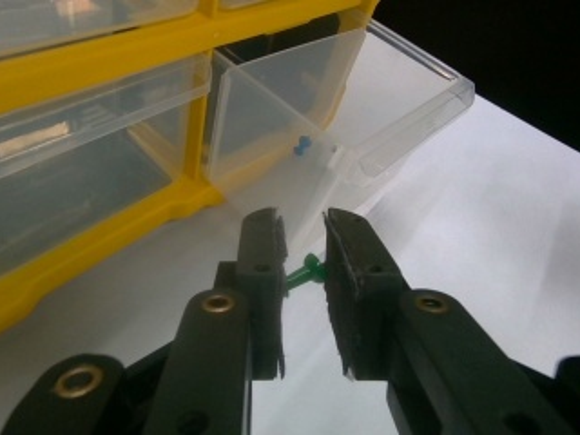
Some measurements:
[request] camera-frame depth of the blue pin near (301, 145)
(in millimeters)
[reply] 164 millimeters from the camera.
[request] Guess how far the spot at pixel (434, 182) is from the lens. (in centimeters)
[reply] Depth: 33.1 centimeters.
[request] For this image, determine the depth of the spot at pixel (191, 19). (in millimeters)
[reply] Approximately 154 millimeters.
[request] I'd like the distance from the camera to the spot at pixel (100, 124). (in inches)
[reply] Approximately 5.5 inches.
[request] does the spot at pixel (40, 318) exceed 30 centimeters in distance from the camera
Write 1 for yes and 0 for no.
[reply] 0
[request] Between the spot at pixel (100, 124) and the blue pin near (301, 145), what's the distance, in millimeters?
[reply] Approximately 78 millimeters.
